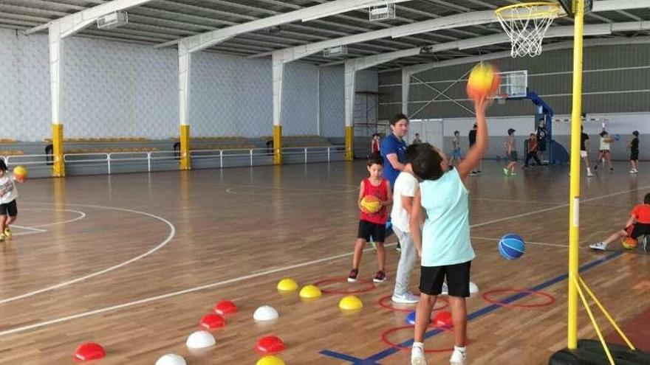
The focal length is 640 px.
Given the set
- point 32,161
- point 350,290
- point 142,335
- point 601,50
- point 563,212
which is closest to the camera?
point 142,335

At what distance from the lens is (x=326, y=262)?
8.59 metres

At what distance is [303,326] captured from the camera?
18.9ft

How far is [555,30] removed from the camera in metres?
29.9

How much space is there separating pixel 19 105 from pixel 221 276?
22989 millimetres

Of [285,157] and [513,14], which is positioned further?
[285,157]

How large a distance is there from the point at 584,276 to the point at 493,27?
78.6 feet

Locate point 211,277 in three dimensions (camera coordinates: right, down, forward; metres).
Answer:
(-1.38, 1.16, 7.71)

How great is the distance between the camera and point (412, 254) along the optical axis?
6363 millimetres

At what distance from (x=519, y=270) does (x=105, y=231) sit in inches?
290

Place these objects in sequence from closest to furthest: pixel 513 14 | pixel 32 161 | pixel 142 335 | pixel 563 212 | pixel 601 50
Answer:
pixel 142 335
pixel 563 212
pixel 513 14
pixel 32 161
pixel 601 50

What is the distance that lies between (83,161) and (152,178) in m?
4.91

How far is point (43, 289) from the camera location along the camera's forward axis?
282 inches

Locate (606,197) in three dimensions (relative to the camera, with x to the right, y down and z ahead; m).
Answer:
(7.02, 0.39, 15.87)

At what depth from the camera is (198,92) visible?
33.7 metres

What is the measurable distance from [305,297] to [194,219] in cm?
672

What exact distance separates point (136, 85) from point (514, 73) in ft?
64.1

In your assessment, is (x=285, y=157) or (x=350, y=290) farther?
(x=285, y=157)

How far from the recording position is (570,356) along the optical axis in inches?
176

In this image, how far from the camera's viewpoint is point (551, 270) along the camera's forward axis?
7.87 meters

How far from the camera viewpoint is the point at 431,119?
4203cm

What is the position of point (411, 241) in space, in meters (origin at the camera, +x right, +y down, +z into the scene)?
(0.86, 0.59, 6.33)

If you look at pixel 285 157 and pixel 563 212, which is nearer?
pixel 563 212
